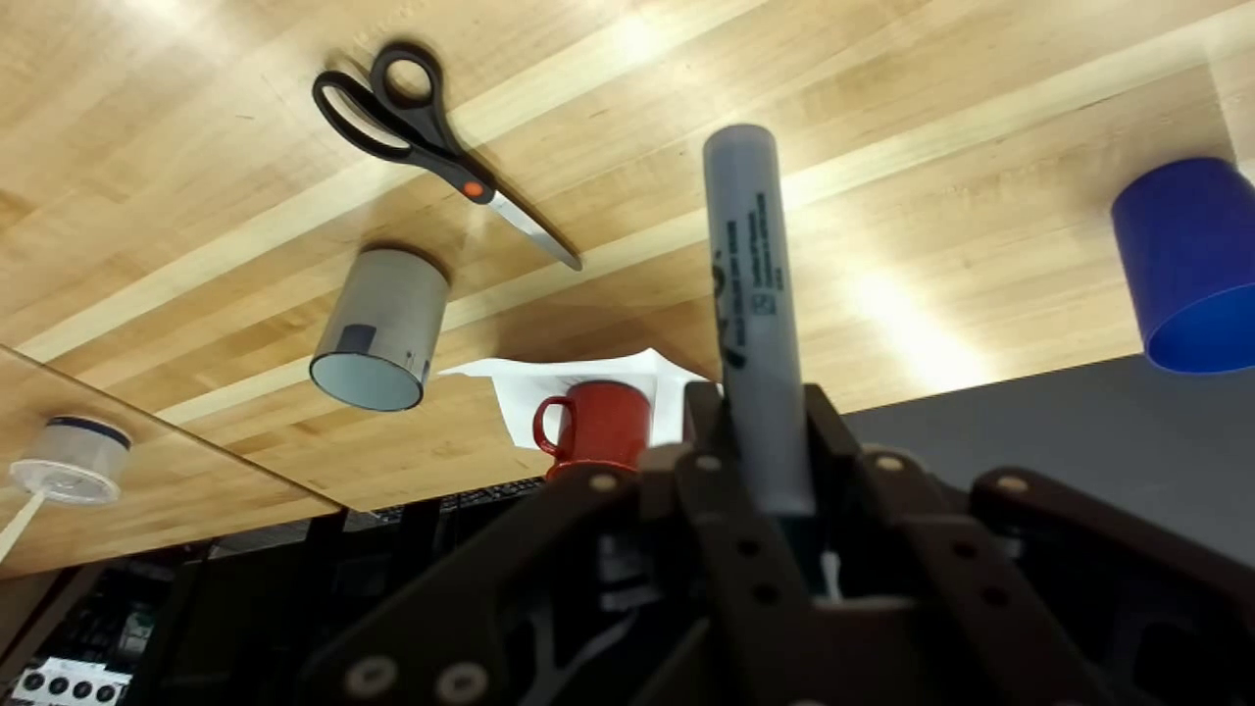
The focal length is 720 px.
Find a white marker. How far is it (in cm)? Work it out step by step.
Position in the image: (752, 283)
Edges: (718, 333), (795, 325)
Size in pixels = sqrt((795 - 718)**2 + (333 - 325)**2) = 77 px
Real size ~ 1.7 cm
Distance from the camera = focal length * real size / size in pixels = 720 * 1.7 / 77 = 15.9 cm
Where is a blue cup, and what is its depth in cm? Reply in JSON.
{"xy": [1181, 244], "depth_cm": 36.6}
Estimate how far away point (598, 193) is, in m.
0.444
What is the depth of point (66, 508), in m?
1.032
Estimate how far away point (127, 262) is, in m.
0.535
